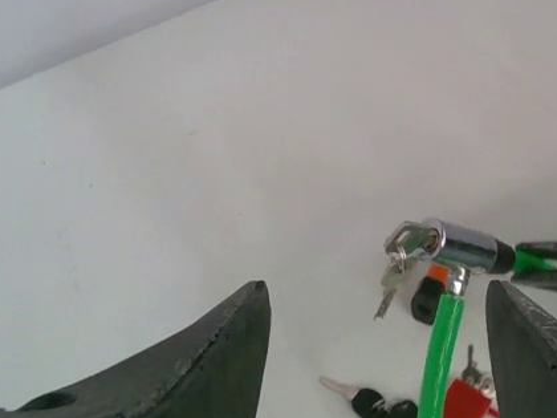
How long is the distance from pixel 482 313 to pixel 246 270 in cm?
20.1

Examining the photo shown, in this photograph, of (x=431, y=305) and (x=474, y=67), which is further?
(x=474, y=67)

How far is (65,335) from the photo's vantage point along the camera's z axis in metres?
0.50

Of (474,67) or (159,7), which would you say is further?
(159,7)

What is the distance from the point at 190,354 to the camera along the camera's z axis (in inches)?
3.81

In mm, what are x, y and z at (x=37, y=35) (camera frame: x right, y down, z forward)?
(-248, -183, 660)

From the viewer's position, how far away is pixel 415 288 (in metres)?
0.46

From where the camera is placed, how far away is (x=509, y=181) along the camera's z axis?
1.634 ft

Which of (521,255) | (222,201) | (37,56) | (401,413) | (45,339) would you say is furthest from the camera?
(37,56)

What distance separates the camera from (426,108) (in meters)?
0.56

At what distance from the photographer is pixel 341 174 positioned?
536 mm

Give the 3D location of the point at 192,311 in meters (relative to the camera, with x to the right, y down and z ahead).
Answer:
(-0.067, 0.084, 0.487)

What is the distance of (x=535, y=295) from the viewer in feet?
1.41

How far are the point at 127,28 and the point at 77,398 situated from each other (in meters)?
0.68

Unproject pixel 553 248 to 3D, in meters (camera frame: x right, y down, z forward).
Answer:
(0.143, 0.021, 0.278)

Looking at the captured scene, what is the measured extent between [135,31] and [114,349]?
0.39 meters

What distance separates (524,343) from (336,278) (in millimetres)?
382

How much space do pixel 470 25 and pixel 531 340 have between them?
1.953ft

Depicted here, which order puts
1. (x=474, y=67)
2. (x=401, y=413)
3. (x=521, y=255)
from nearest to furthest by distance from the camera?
(x=521, y=255) → (x=401, y=413) → (x=474, y=67)

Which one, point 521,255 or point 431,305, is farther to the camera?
point 431,305

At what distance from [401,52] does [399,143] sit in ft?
0.42

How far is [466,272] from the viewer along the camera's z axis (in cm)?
27.0

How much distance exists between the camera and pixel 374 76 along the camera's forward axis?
1.958ft
